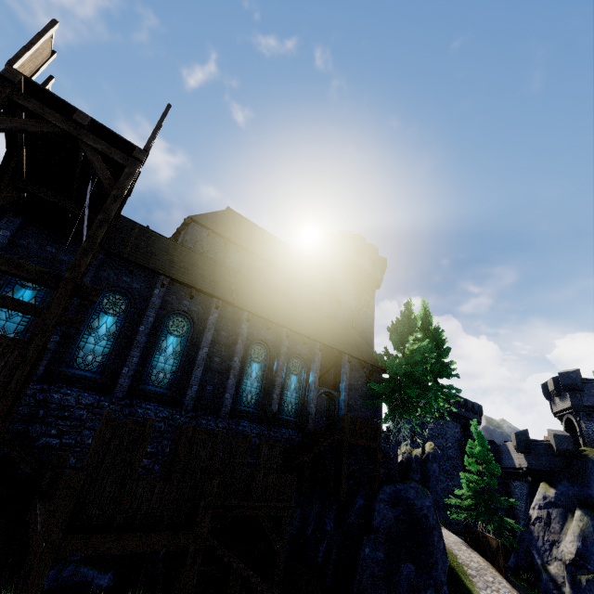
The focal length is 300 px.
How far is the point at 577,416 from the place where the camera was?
1121 inches

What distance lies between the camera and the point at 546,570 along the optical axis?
2231cm

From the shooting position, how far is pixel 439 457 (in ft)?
74.9

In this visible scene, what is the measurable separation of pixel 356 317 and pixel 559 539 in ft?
75.5

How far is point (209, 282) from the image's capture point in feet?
56.0

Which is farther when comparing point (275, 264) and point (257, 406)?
point (275, 264)

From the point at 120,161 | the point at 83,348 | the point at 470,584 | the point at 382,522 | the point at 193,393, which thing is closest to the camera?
the point at 120,161

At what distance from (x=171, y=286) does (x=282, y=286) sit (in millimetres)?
10572

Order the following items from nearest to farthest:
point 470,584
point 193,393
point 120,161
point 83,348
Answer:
1. point 120,161
2. point 83,348
3. point 193,393
4. point 470,584

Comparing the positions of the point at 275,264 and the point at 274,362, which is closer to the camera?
the point at 274,362

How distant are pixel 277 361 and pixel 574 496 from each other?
27268 mm

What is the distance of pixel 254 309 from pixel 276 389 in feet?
16.1

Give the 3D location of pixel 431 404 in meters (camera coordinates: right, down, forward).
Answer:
(11.43, 9.14, 25.31)

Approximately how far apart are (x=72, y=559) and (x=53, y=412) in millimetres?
4674

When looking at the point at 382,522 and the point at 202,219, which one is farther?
the point at 202,219

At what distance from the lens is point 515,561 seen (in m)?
26.3

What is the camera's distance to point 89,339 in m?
12.7

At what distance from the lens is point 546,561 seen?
74.6 feet

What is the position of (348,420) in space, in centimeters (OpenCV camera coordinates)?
(288, 693, 1661)

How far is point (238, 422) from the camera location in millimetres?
15562

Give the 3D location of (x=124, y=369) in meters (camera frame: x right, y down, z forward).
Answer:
(-7.41, 3.14, 12.79)

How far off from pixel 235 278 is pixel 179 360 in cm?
661

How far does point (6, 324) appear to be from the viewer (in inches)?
439
